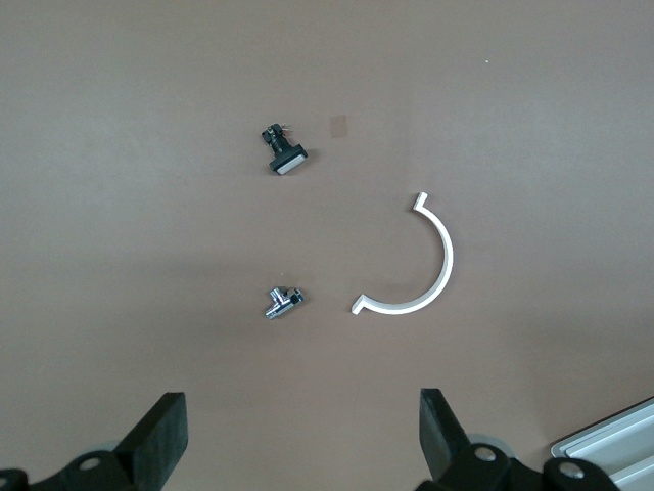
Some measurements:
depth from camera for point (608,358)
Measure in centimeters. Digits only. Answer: 56.6
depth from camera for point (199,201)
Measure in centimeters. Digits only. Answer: 57.4
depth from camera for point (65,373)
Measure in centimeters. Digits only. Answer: 62.4
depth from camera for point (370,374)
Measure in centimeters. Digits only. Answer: 59.3
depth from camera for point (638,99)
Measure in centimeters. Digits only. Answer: 51.8
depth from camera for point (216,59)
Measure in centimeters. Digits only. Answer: 54.6
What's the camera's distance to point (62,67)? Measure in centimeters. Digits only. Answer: 56.0
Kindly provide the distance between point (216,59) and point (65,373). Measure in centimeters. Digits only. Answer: 53.6
